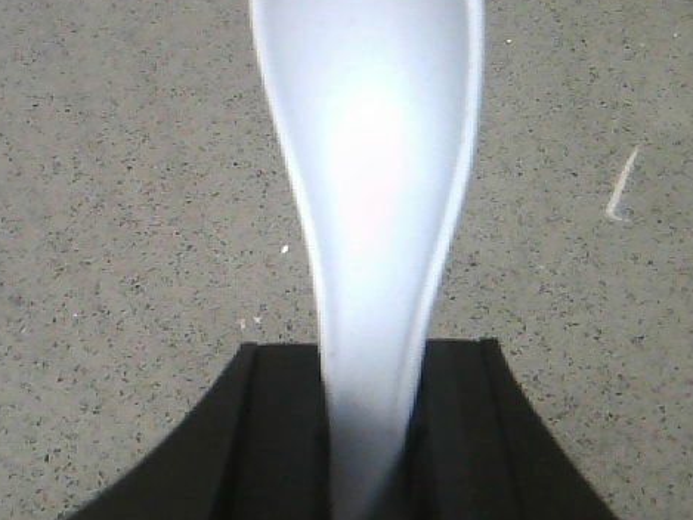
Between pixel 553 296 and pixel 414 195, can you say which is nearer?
pixel 414 195

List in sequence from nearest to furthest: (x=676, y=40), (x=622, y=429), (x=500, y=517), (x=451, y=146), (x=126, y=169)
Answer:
1. (x=500, y=517)
2. (x=451, y=146)
3. (x=622, y=429)
4. (x=126, y=169)
5. (x=676, y=40)

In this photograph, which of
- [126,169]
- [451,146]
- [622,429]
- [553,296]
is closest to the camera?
[451,146]

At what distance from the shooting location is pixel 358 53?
0.114 metres

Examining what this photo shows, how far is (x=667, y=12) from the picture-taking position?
503mm

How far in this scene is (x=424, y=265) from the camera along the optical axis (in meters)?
0.111

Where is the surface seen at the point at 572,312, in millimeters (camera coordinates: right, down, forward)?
(121, 28, 391)

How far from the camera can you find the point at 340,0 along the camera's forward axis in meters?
0.108

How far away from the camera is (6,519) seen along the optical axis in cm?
34.9

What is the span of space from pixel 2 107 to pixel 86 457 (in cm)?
24.3

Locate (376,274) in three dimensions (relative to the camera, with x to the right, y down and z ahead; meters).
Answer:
(0.005, 0.002, 0.116)

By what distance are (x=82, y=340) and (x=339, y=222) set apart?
0.319 m

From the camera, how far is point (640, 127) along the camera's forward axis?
1.484ft

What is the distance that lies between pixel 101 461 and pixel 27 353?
0.241 ft

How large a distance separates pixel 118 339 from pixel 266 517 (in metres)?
0.330

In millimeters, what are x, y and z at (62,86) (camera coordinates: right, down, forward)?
(-186, -114, 482)

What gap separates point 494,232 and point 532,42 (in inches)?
6.34

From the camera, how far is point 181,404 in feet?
1.223

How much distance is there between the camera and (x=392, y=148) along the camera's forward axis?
116 millimetres

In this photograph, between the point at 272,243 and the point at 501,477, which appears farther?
the point at 272,243

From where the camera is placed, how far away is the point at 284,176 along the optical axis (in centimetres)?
44.1

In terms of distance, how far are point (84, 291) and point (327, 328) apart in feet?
1.077

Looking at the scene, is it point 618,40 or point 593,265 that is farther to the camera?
point 618,40
